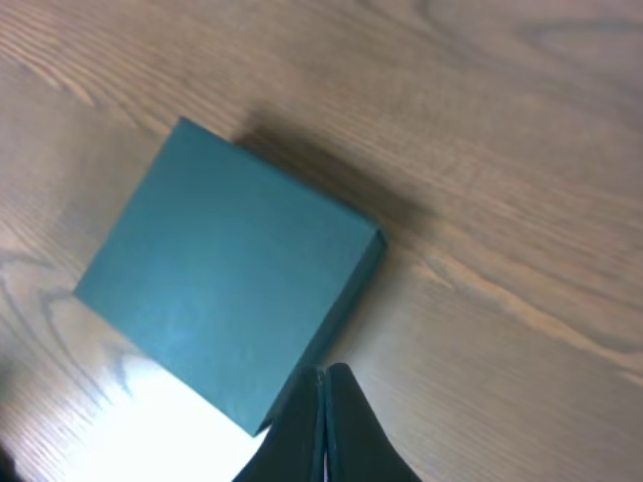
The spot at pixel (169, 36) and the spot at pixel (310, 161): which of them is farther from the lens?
The spot at pixel (169, 36)
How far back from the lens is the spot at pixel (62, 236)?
48.5cm
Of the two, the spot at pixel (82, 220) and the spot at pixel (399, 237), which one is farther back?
The spot at pixel (82, 220)
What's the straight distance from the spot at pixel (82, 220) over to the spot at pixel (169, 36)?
23.3cm
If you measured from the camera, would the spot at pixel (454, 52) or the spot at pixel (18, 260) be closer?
The spot at pixel (454, 52)
